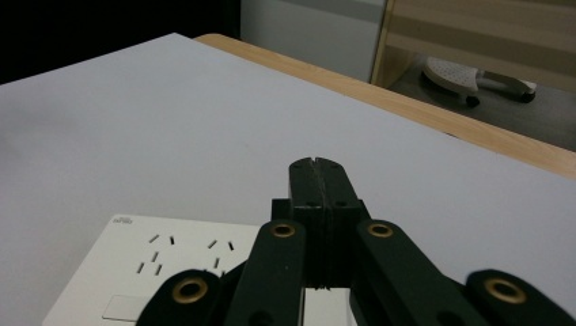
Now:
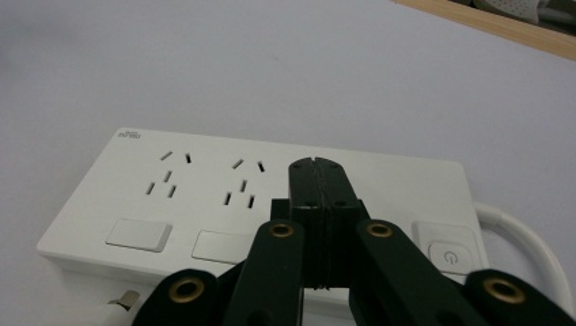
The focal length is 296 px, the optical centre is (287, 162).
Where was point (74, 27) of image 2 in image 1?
[71, 117]
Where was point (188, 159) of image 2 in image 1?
[171, 241]
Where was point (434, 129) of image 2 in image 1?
[371, 205]
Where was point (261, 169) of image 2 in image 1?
[231, 248]
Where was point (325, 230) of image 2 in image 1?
on the gripper
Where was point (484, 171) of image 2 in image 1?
hidden
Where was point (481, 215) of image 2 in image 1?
hidden
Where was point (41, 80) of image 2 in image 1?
[41, 167]
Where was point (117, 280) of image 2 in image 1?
out of view
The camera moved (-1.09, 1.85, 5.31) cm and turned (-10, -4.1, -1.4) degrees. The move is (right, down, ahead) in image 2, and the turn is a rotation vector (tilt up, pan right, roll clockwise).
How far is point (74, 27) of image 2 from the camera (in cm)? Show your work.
Same point in image 1: (71, 117)
Lens distortion: small
Without the rotation = (71, 117) rotated by (10, 4.1, 1.4) degrees = (95, 61)
Parallax in y = 61 - 27 = 34 px
Pixels from centre = 61 - 162 = -101 px
Depth = (focal length × move down - pixels from centre × move ahead) / parallax = (296 × 1.85 - (-101) × 5.31) / 34 = (547.6 - (-536.31)) / 34 = 1083.91 / 34 = 31.9 cm
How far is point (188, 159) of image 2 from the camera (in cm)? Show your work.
Same point in image 1: (171, 241)
Lens distortion: small
Without the rotation = (171, 241) rotated by (10, 4.1, 1.4) degrees = (197, 184)
Parallax in y = 184 - 159 = 25 px
Pixels from centre = 184 - 162 = 22 px
Depth = (focal length × move down - pixels from centre × move ahead) / parallax = (296 × 1.85 - 22 × 5.31) / 25 = (547.6 - 116.82) / 25 = 430.78 / 25 = 17.2 cm
